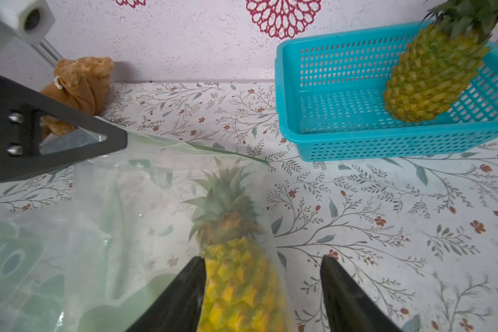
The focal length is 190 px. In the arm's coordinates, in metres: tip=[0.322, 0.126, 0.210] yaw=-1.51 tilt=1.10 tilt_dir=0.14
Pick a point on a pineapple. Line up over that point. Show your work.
Pineapple: at (440, 62)
Going straight down, the gripper lands at: (286, 293)
Gap right in the image ≈ 0.252 m
Gap up in the image ≈ 0.262 m
Image right, in the arm's axes = (cos(yaw), sin(yaw)) = (cos(-1.51), sin(-1.51)) = (0.061, -0.998)
Image up, in the arm's axes = (-sin(yaw), cos(yaw)) = (0.998, 0.061)
Move = gap right · image right + gap up · image up = 0.252 · (0.061, -0.998) + 0.262 · (0.998, 0.061) = (0.277, -0.236) m
New position = tip + move = (0.322, 0.126) + (0.277, -0.236) = (0.599, -0.110) m
Length of the move = √(0.277² + (-0.236)²) = 0.364 m
Lined up before moving (within 0.02 m)? 0.364 ≥ 0.02, so no
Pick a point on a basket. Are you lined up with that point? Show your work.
Basket: at (332, 70)
Going straight down, the gripper lands at: (286, 293)
Gap right in the image ≈ 0.135 m
Gap up in the image ≈ 0.398 m
Image right, in the arm's axes = (cos(yaw), sin(yaw)) = (cos(-1.51), sin(-1.51)) = (0.061, -0.998)
Image up, in the arm's axes = (-sin(yaw), cos(yaw)) = (0.998, 0.061)
Move = gap right · image right + gap up · image up = 0.135 · (0.061, -0.998) + 0.398 · (0.998, 0.061) = (0.405, -0.110) m
New position = tip + move = (0.322, 0.126) + (0.405, -0.110) = (0.727, 0.016) m
Length of the move = √(0.405² + (-0.110)²) = 0.420 m
Lined up (within 0.02 m)? 0.420 ≥ 0.02, so no
